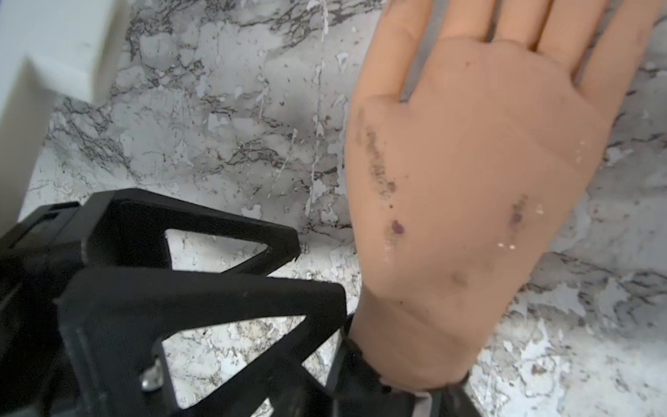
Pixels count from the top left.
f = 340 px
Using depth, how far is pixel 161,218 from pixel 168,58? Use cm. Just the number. 14.2
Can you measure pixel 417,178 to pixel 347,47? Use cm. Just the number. 9.3
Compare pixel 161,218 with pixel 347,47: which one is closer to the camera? pixel 161,218
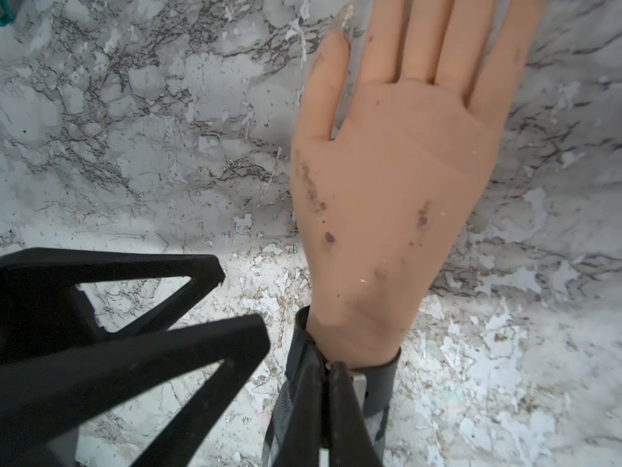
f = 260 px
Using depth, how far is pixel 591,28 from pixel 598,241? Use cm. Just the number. 8.4
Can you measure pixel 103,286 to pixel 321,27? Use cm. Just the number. 27.3
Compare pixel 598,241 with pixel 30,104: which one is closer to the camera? pixel 598,241
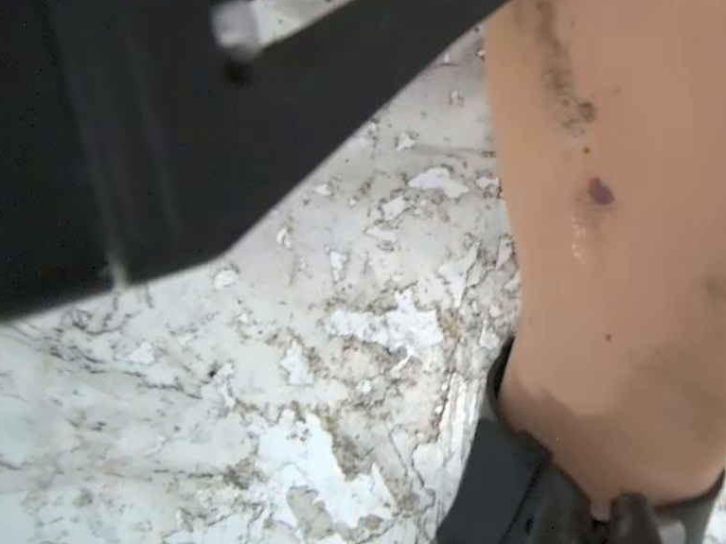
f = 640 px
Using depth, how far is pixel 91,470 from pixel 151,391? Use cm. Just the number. 3.2
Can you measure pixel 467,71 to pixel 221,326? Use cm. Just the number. 9.5
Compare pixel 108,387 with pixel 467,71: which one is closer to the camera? pixel 467,71
